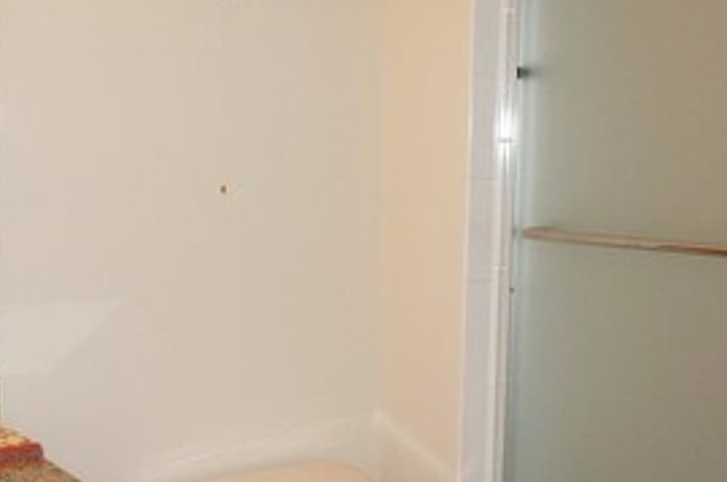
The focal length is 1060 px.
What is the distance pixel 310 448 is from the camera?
2142mm

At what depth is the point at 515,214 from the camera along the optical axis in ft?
7.08

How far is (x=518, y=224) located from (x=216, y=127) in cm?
63

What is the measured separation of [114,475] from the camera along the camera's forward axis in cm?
189

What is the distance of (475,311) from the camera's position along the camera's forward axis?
206 centimetres

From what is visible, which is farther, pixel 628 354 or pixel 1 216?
pixel 628 354

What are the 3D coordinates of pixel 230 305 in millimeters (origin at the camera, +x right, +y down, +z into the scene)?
(-256, 124, 2019)

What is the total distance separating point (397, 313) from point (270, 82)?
1.75 ft

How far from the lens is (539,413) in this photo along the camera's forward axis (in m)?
2.16

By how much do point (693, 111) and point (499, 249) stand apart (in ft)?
1.43

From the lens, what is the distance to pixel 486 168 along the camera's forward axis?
2053 mm

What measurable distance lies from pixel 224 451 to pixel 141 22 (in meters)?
0.81

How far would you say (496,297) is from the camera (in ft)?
6.94

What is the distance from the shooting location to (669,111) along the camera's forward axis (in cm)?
197

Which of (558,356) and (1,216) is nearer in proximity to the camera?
(1,216)

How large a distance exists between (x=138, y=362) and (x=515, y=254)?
78 cm

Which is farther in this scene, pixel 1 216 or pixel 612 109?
pixel 612 109

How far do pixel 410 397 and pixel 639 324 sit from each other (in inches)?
18.5

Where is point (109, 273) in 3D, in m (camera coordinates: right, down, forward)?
(-0.45, 0.06, 1.87)

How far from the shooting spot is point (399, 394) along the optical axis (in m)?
2.18

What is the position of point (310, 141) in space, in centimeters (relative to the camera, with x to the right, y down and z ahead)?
(-11, -20, 210)
